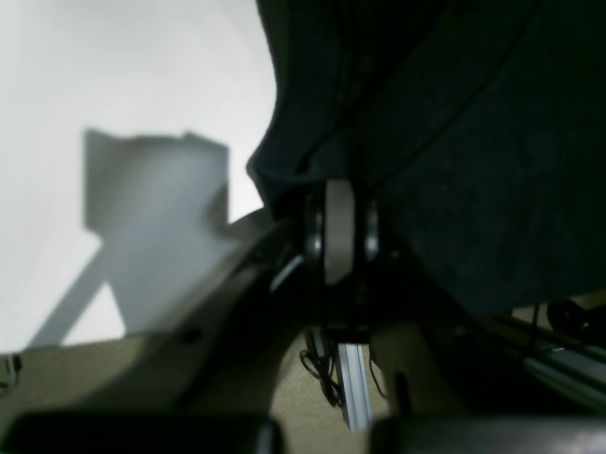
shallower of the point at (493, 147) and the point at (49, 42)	The point at (49, 42).
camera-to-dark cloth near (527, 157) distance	6.5 inches.
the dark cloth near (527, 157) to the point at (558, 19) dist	2.8 inches.
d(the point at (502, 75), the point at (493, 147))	1.4 inches.
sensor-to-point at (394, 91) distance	5.9 inches.
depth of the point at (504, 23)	6.1 inches.
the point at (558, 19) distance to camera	6.3 inches.
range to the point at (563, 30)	6.3 inches.
